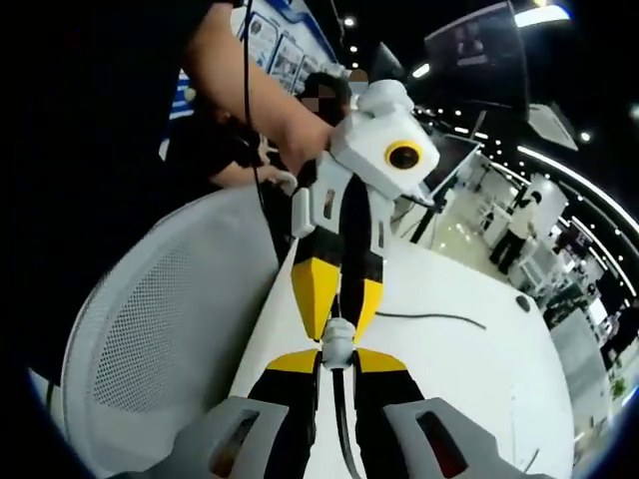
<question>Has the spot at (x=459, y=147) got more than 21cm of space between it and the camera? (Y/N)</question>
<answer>Y</answer>
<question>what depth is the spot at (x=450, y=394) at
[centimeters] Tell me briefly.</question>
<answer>It's about 26.5cm away.</answer>
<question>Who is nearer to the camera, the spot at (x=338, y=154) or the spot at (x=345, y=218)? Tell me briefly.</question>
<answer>The spot at (x=338, y=154), it seems.</answer>
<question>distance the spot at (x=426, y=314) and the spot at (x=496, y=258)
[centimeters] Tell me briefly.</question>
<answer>Straight line: 340.7cm.</answer>
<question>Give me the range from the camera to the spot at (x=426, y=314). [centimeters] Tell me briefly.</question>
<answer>Approximately 41.1cm.</answer>
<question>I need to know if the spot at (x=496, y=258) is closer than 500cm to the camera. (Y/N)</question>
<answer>Y</answer>
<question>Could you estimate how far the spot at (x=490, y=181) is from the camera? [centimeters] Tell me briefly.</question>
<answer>I'd estimate 400.3cm.</answer>
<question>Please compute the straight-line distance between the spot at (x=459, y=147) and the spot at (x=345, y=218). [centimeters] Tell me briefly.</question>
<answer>About 59.0cm, straight-line.</answer>
